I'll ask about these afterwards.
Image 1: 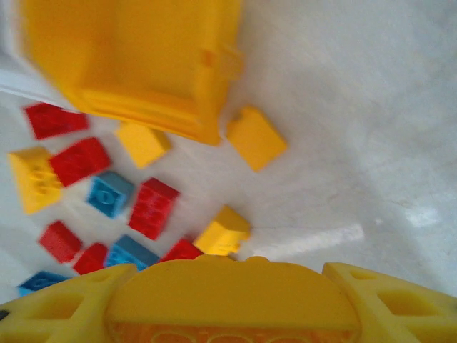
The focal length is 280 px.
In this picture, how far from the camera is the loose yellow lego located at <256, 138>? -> 8.1 in
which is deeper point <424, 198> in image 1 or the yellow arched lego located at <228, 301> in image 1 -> Point <424, 198> in image 1
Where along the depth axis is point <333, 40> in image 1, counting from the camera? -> 7.4 in
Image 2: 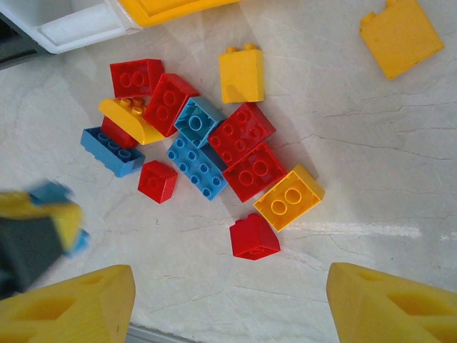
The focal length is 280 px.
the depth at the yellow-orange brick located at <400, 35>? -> 6.6 in
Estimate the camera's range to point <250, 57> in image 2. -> 8.3 in
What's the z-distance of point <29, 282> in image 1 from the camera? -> 13.0 in
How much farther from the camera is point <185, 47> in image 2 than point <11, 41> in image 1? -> 3.3 in
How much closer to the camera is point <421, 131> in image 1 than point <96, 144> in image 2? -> 4.1 in
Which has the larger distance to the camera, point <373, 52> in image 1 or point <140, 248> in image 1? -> Point <140, 248> in image 1
